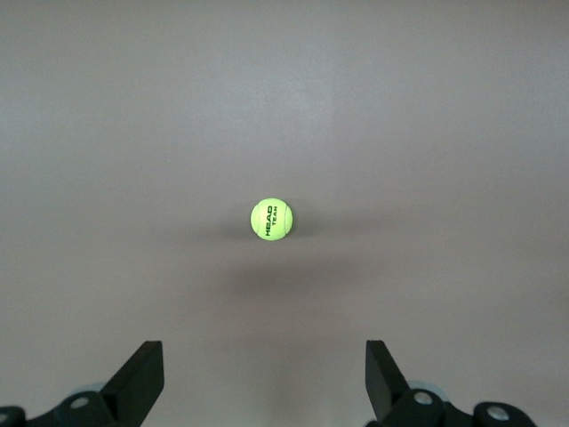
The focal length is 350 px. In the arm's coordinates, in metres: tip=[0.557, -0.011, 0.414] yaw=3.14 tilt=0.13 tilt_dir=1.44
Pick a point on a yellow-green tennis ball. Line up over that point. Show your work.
Yellow-green tennis ball: pixel (271, 215)
Where the gripper would land: (284, 205)
Error right in the picture ≈ -0.019 m
Error up in the picture ≈ -0.013 m
Picture right, in the arm's axes = (cos(yaw), sin(yaw)) = (cos(3.14), sin(3.14)) = (-1.000, 0.002)
Picture up, in the arm's axes = (-sin(yaw), cos(yaw)) = (-0.002, -1.000)
Move = error right × picture right + error up × picture up = -0.019 × (-1.000, 0.002) + (-0.013) × (-0.002, -1.000) = (0.019, 0.013) m
Goal = tip + move = (0.557, -0.011) + (0.019, 0.013) = (0.576, 0.002) m
Distance to move = √(0.019² + 0.013²) = 0.023 m
Lined up to begin with (within 0.02 m)? 0.023 ≥ 0.02, so no
